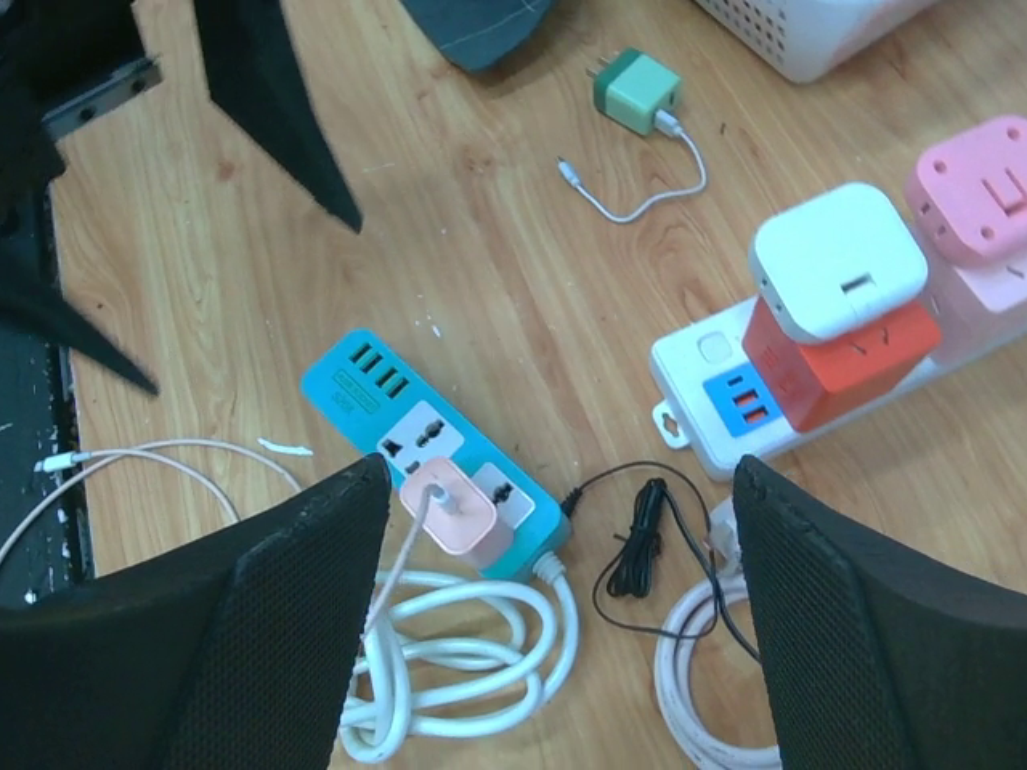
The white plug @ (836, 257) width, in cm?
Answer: 6.8 centimeters
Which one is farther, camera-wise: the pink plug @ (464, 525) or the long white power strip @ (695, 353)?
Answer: The long white power strip
